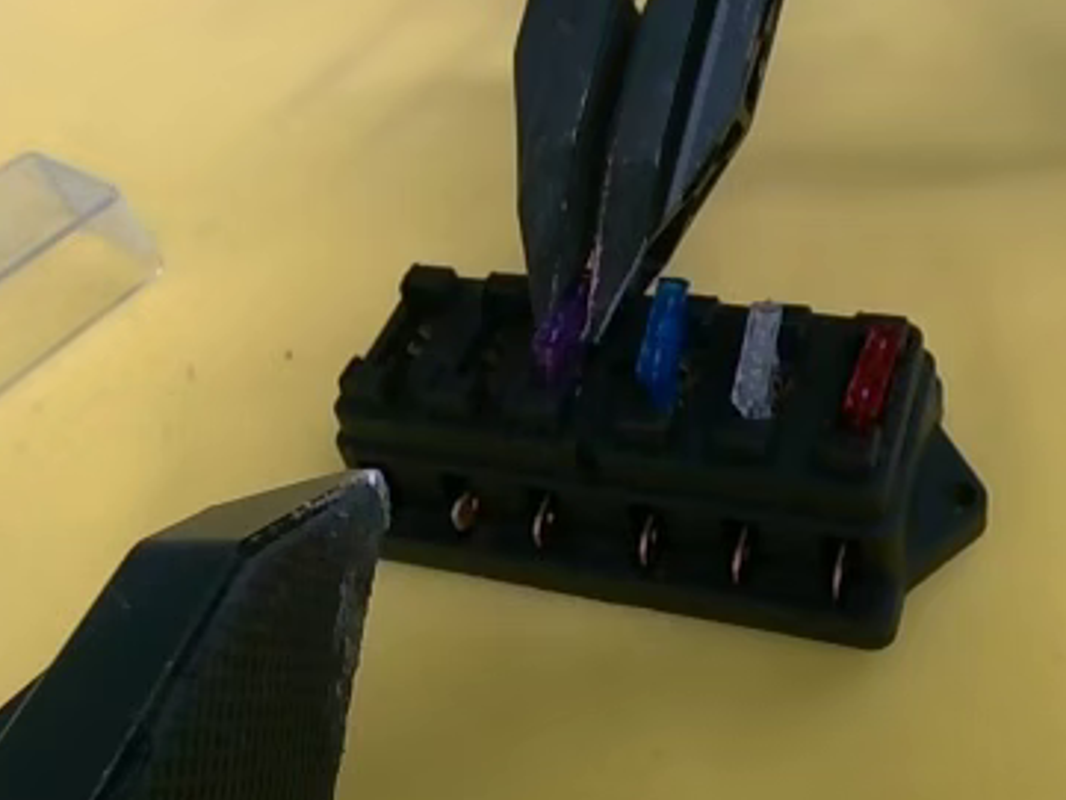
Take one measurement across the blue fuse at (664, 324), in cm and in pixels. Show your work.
Physical span ≈ 1.9 cm
Endpoints: (654, 405), (670, 279)
Span in pixels = √((670 - 654)² + (405 - 279)²) = 127 px
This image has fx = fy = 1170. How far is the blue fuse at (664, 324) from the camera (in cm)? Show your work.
Distance from the camera = focal length × physical span / span in pixels = 1170 × 1.9 / 127 = 17.5 cm
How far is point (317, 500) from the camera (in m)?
0.09
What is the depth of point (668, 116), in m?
0.16
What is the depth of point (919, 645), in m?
0.17
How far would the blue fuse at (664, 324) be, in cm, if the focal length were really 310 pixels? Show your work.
Distance from the camera = focal length × physical span / span in pixels = 310 × 1.9 / 127 = 4.6 cm
